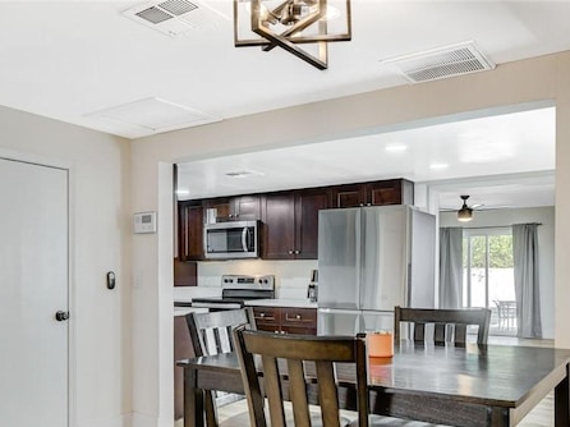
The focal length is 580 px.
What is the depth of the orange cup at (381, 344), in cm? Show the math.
Opposite edges: (366, 344), (394, 344)
Real size ≈ 11.0 cm
Apparent size = 394 - 366 = 28 px
Distance = focal length * real size / apparent size = 580 * 11.0 / 28 = 227.9 cm
